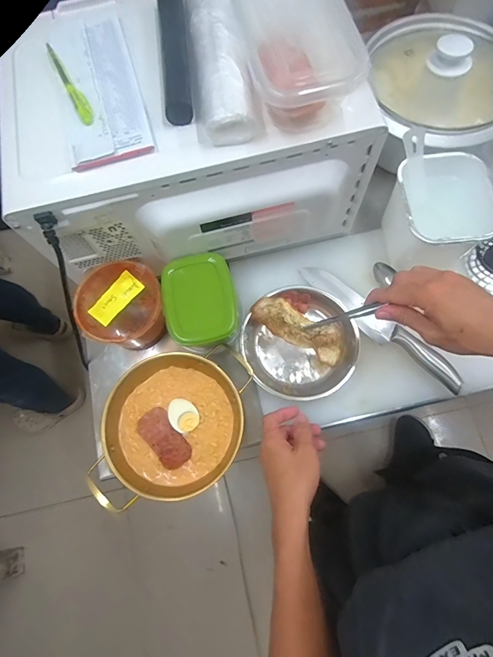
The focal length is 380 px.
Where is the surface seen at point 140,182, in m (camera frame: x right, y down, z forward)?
(-0.111, -0.153, 0.394)

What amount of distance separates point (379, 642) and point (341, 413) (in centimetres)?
29.3

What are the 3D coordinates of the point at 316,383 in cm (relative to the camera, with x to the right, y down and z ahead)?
(9.9, 7.8, 52.9)

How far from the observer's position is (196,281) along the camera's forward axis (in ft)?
1.56

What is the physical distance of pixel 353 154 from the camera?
0.43m

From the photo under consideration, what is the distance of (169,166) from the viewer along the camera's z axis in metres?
0.40

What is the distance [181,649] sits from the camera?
1.07m

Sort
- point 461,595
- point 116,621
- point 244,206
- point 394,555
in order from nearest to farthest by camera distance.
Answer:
point 461,595 → point 394,555 → point 244,206 → point 116,621

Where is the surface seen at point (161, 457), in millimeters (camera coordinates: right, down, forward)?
(-115, 174, 506)

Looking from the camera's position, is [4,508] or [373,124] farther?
[4,508]

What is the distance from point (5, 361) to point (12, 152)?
0.72 m

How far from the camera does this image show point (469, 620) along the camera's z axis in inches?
9.01

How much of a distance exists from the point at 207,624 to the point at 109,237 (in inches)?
44.82

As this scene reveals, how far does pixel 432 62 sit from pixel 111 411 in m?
0.67

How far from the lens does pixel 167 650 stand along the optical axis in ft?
3.53

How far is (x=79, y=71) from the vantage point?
42.9 centimetres

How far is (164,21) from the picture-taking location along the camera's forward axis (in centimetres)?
42.8

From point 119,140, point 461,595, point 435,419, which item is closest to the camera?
point 461,595

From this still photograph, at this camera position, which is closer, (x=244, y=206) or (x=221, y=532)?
(x=244, y=206)

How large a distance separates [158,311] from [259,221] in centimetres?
17.3

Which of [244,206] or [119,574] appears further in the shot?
[119,574]

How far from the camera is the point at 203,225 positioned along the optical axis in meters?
0.45

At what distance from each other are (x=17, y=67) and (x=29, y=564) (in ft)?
4.21
